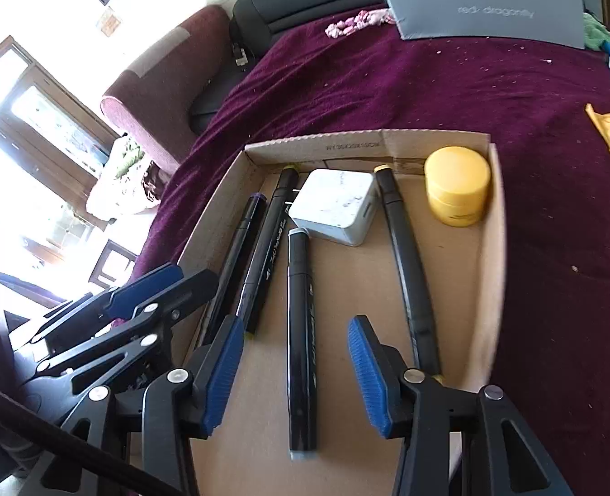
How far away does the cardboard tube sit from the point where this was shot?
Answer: This photo doesn't show any cardboard tube.
